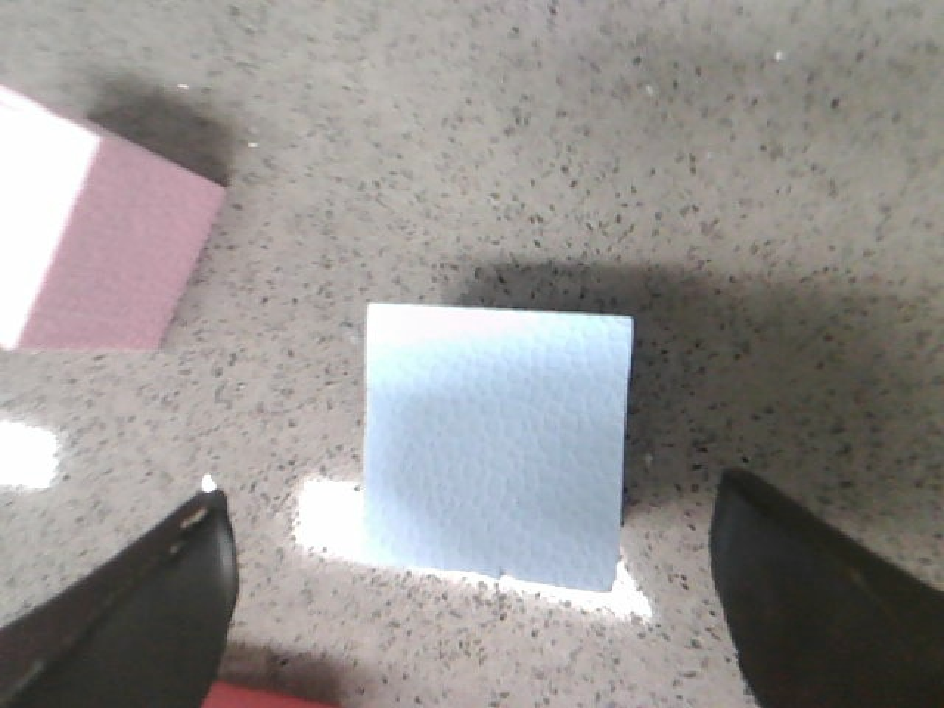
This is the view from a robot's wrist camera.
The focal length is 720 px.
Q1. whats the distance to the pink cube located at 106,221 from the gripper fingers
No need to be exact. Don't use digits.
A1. fourteen centimetres

